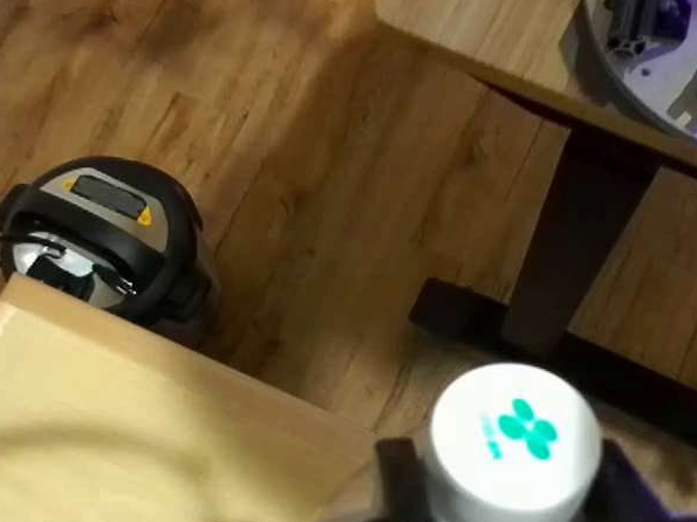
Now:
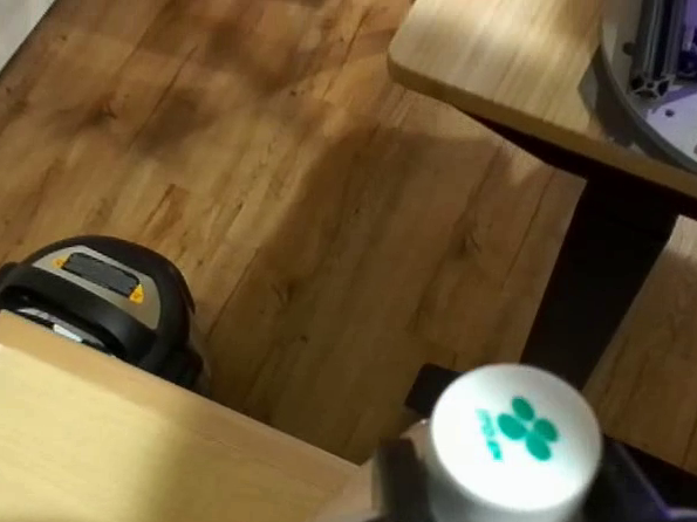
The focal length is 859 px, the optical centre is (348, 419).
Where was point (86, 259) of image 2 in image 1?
[93, 181]
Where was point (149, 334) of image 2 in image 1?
[157, 257]
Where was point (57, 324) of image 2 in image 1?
[69, 249]
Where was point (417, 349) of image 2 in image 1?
[422, 261]
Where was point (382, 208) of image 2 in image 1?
[388, 116]
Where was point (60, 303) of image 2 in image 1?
[70, 228]
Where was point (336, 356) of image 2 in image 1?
[343, 270]
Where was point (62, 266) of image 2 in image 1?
[71, 189]
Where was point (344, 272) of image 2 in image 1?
[351, 183]
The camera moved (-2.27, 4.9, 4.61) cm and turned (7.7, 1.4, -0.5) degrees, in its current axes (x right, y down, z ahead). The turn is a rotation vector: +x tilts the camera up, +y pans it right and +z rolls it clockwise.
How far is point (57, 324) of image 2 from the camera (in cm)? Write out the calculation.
Match in image 1: (69, 249)
Lens distortion: small
Without the rotation = (69, 249) rotated by (-7.7, -1.4, 0.5) degrees = (52, 363)
Shift in y = 363 - 324 = 39 px
Pixels from centre = 363 - 419 = -56 px
Depth = (focal length * move down - pixels from centre * move ahead) / shift = (859 * 4.9 - (-56) * 4.61) / 39 = (4209.1 - (-258.16)) / 39 = 4467.26 / 39 = 114.5 cm
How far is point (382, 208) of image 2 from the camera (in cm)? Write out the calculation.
Match in image 1: (388, 116)
Lens distortion: small
Without the rotation = (388, 116) rotated by (-7.7, -1.4, 0.5) degrees = (368, 241)
Shift in y = 241 - 208 = 33 px
Pixels from centre = 241 - 419 = -178 px
Depth = (focal length * move down - pixels from centre * move ahead) / shift = (859 * 4.9 - (-178) * 4.61) / 33 = (4209.1 - (-820.58)) / 33 = 5029.68 / 33 = 152.4 cm
